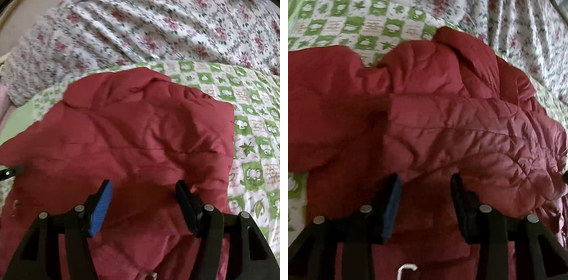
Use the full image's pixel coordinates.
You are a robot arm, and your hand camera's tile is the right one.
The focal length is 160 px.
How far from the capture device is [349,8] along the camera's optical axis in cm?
21.4

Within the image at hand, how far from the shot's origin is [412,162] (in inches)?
5.14

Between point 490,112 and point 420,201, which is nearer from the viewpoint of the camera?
point 420,201

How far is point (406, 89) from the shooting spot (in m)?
0.162

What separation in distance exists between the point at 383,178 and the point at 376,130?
40 mm

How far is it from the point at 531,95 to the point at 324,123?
36.4 cm

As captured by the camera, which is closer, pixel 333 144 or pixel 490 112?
pixel 333 144

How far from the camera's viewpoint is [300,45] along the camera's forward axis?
7.23 inches

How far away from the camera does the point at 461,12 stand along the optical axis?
10.92 inches

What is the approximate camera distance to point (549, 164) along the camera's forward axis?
0.239 metres

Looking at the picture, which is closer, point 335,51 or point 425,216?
point 425,216

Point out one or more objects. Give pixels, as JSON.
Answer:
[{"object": "dark red quilted jacket", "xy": [459, 127]}]

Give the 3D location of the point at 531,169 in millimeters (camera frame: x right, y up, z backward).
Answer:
(141, -40, -186)

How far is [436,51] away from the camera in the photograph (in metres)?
0.204

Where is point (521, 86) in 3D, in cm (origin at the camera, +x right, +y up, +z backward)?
(19.0, 10.7, -27.6)

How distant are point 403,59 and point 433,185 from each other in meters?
0.146

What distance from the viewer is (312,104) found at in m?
0.122

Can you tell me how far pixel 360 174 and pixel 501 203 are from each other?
0.139 metres
